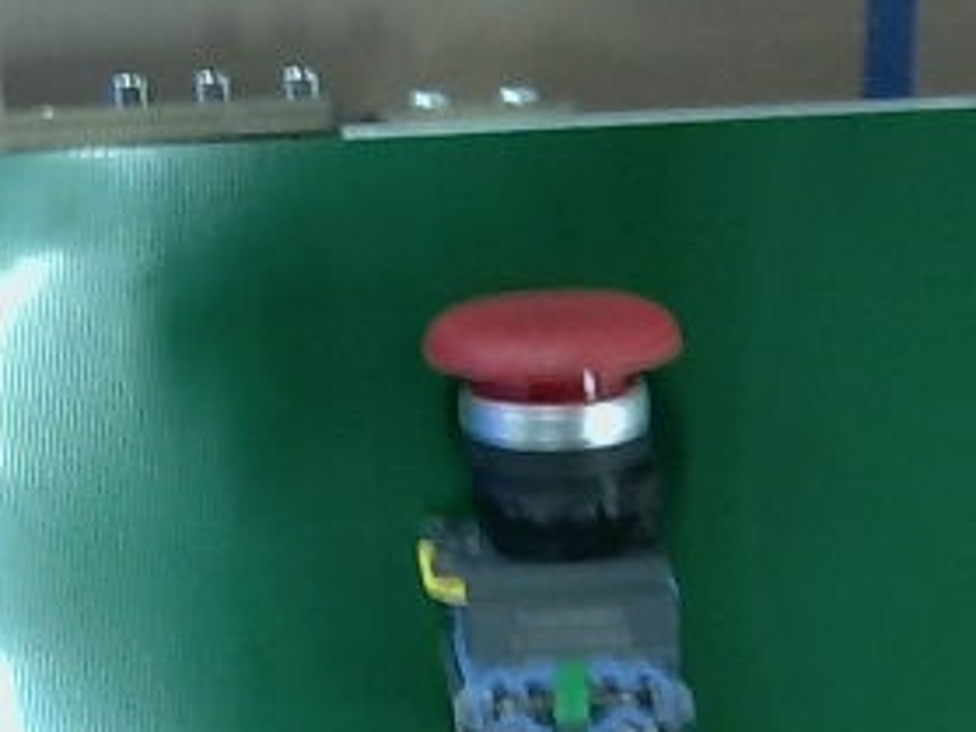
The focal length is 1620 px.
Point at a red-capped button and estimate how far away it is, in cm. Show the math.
Location: (554, 344)
Edge pixels: (425, 346), (680, 346)
Apparent size = 680 - 425 = 255 px
Actual size: about 4.2 cm
Distance = focal length * actual size / apparent size = 1620 * 4.2 / 255 = 26.7 cm
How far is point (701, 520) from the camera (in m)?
0.277
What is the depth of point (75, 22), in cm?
33.2
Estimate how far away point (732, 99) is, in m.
0.330
